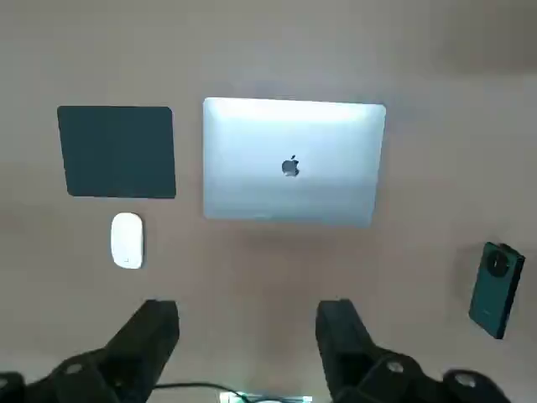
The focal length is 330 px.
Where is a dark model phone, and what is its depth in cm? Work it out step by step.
Pixel: (495, 290)
Endpoints: (485, 330), (506, 244)
Apparent size = sqrt((506 - 485)^2 + (330 - 244)^2) = 89 px
Physical size: about 16.0 cm
Distance = focal length * physical size / apparent size = 330 * 16.0 / 89 = 59.3 cm
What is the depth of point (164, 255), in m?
0.627
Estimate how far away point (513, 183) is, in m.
0.563
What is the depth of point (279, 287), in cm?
63.1
